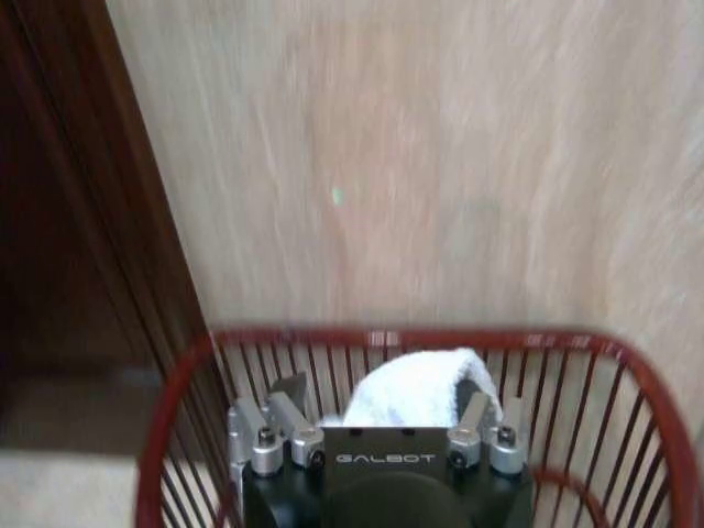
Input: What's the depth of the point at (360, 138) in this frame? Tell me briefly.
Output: The camera is 10.2 inches from the point at (360, 138).
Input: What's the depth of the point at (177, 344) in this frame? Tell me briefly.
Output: The camera is 13.5 inches from the point at (177, 344).
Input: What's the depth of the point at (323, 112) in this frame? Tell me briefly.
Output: The camera is 10.1 inches from the point at (323, 112).
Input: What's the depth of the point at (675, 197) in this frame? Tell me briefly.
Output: The camera is 9.8 inches from the point at (675, 197).
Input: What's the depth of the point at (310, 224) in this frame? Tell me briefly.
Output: The camera is 11.5 inches from the point at (310, 224).
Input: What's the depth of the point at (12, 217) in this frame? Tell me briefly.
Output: The camera is 18.4 inches from the point at (12, 217).
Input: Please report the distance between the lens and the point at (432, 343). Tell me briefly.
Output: 12.1 inches.
